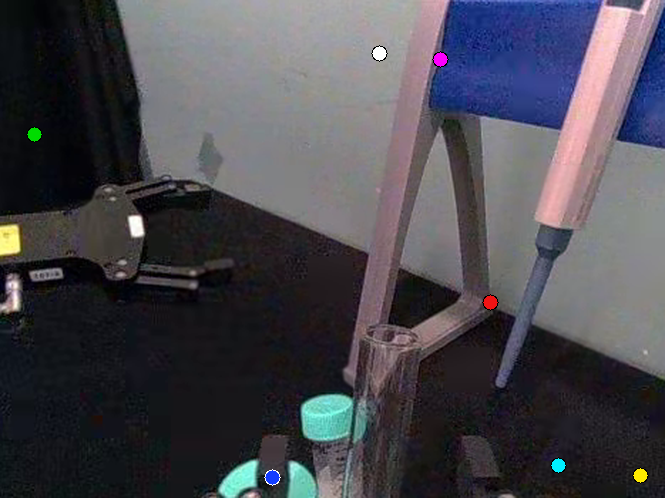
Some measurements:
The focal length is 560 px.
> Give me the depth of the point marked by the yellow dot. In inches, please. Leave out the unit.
13.1
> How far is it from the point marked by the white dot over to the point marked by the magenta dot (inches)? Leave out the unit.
8.2
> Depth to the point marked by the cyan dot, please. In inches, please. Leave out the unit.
13.6
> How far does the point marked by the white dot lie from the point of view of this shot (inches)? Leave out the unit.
21.5
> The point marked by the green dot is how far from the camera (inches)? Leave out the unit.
36.2
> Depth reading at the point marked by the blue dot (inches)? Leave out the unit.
5.6
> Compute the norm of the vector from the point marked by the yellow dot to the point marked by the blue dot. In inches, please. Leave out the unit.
11.6
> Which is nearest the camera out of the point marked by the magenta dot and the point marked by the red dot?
point marked by the magenta dot
